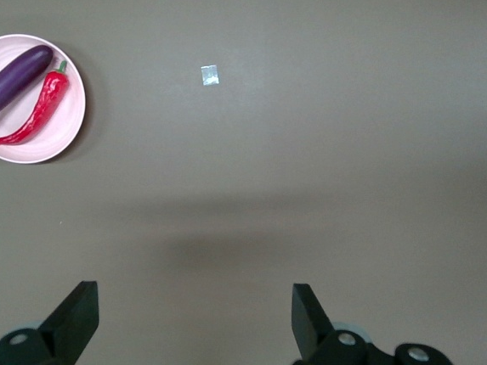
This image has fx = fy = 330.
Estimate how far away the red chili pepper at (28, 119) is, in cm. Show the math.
Physical size ≈ 14.5 cm
Edges: (8, 144), (65, 76)
Size in the image = √((65 − 8)² + (144 − 76)²) = 89 px
Distance = focal length × physical size ÷ size in the image = 330 × 14.5 ÷ 89 = 53.8 cm
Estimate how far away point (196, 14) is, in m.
0.510
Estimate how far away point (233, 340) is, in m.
0.589
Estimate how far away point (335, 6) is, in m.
0.505
